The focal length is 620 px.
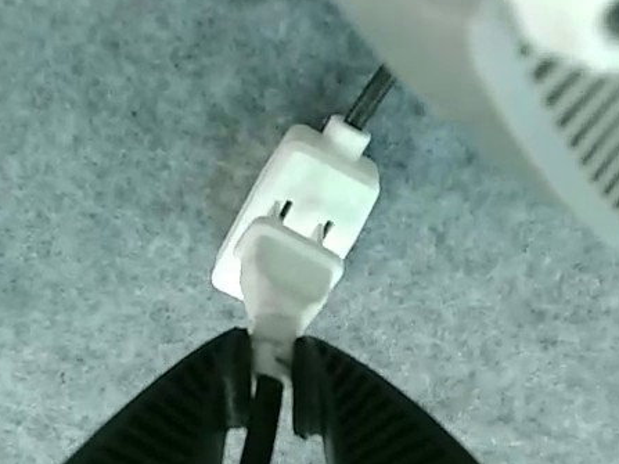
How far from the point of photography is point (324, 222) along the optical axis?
0.16 m

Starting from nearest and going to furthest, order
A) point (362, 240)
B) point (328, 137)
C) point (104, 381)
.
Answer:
1. point (328, 137)
2. point (362, 240)
3. point (104, 381)

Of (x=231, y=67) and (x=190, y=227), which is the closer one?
(x=231, y=67)

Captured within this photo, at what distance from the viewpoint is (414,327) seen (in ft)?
0.65

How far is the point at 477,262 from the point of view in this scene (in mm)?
187

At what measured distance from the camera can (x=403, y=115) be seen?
16.7 centimetres

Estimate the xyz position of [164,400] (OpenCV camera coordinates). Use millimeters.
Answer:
(-24, 28, 103)

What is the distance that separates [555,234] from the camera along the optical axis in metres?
0.18

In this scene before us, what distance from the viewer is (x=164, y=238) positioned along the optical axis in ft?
0.62

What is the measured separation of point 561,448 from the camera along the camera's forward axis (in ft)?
0.73

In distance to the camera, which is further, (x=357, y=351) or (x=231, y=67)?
(x=357, y=351)

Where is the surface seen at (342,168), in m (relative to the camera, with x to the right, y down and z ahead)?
(0.008, -0.016, 0.155)

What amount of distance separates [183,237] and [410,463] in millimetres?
114

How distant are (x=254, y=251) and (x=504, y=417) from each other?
0.13 m

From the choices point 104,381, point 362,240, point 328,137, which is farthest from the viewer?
point 104,381

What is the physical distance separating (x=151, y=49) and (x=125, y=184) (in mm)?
40

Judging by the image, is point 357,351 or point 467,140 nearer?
point 467,140

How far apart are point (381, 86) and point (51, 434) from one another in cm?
17.0

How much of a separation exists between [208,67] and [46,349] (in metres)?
0.11

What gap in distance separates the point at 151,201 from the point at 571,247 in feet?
0.41

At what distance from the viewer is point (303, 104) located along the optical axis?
167mm

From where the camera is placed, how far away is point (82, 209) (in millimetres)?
184

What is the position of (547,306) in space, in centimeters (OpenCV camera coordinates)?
(7.4, 2.3, 19.4)
